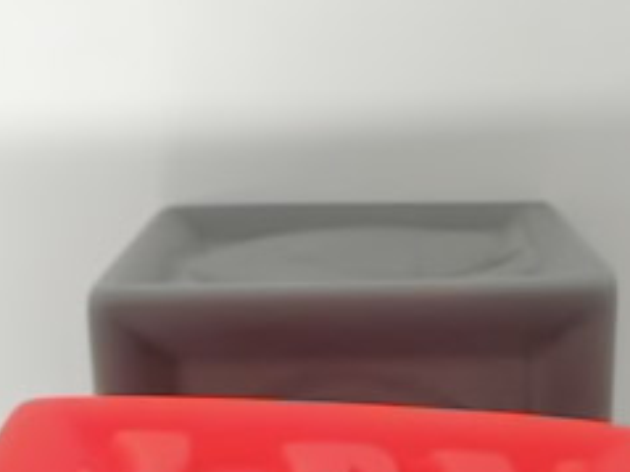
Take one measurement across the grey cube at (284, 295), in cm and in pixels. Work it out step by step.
Real size: about 5.3 cm
Endpoints: (96, 286), (612, 313)
Apparent size = sqrt((612 - 96)^2 + (313 - 286)^2) = 517 px
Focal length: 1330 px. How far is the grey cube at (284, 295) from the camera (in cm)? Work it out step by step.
Depth = focal length * real size / apparent size = 1330 * 5.3 / 517 = 13.6 cm
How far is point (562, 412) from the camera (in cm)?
13.9
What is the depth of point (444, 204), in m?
0.182
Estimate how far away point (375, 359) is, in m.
0.137
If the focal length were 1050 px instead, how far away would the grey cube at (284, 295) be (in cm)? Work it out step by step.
Depth = focal length * real size / apparent size = 1050 * 5.3 / 517 = 10.8 cm
